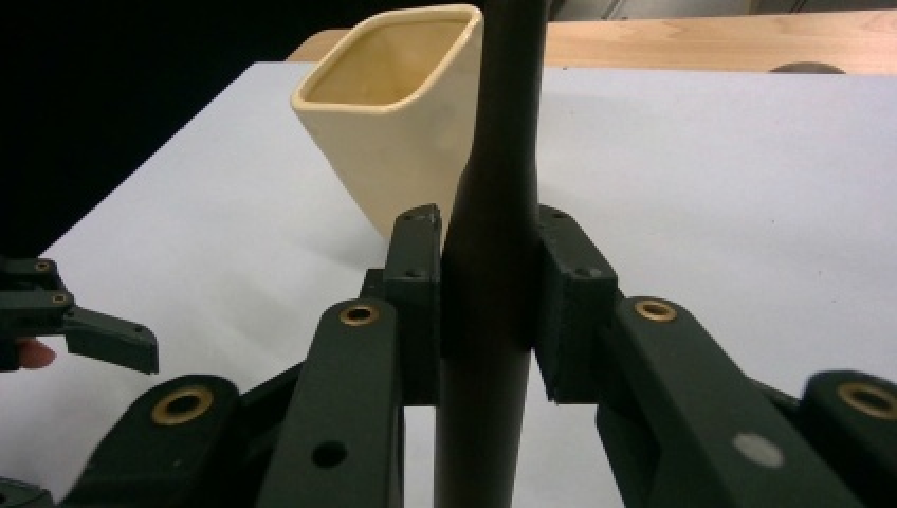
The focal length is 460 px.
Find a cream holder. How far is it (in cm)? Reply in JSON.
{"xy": [362, 79], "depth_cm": 26.0}
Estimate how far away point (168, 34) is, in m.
0.963
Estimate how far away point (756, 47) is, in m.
0.334
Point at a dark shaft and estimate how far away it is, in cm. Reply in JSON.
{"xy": [489, 259], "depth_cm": 8.5}
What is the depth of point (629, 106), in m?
0.307
